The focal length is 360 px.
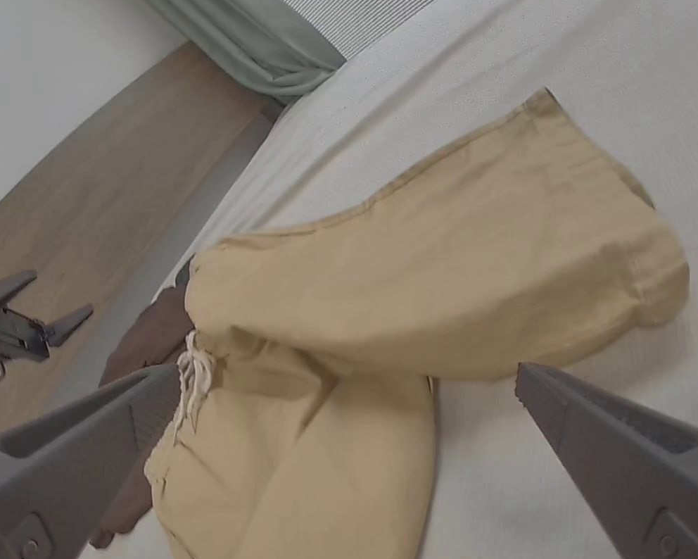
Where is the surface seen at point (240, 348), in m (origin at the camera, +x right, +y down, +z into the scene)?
(-0.083, 0.055, 0.285)

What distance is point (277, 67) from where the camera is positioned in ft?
3.691

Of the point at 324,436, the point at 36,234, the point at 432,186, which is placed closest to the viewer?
the point at 324,436

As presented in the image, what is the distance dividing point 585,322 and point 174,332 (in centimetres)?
50.2

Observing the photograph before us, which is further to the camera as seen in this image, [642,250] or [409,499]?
[409,499]

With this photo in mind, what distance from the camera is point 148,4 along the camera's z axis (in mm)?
975

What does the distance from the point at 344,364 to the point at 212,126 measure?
1.137 m

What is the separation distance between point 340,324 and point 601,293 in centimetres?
13.2

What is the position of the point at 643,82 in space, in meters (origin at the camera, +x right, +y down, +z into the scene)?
(0.207, -0.122, 0.184)

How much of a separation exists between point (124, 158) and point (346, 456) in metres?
1.062

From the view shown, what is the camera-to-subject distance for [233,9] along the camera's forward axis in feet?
3.190

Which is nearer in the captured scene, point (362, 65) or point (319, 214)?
point (319, 214)

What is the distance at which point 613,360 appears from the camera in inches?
5.54

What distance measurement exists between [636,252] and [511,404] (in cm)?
8.9

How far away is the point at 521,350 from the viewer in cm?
15.4

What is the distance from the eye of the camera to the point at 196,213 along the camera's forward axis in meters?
1.054

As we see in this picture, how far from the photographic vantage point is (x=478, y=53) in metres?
0.397

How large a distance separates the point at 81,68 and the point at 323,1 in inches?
33.67

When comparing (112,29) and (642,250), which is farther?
(112,29)

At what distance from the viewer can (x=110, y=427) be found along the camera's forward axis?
0.067m

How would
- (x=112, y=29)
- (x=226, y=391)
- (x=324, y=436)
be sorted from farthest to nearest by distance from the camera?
1. (x=112, y=29)
2. (x=226, y=391)
3. (x=324, y=436)

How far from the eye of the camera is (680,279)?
10.9cm

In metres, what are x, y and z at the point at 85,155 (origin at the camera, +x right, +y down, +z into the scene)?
(-0.748, -0.308, 0.848)
